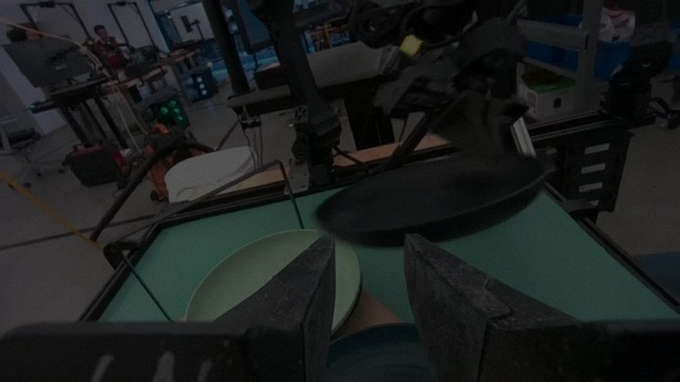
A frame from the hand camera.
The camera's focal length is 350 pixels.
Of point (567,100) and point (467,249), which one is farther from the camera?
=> Seen from the camera, of point (467,249) and point (567,100) the further one is point (567,100).
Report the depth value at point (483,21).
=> The image puts point (483,21) at a depth of 35.9cm.
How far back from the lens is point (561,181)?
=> The distance between the camera and point (561,181) comes out to 69.4cm.
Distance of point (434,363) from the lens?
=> From the lens, point (434,363) is about 8.3cm away.
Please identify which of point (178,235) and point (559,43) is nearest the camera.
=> Comparing how far point (178,235) and point (559,43) are from the camera, the nearer is point (178,235).
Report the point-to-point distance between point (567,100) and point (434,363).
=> The distance from point (567,100) to point (434,363) is 294.0cm.
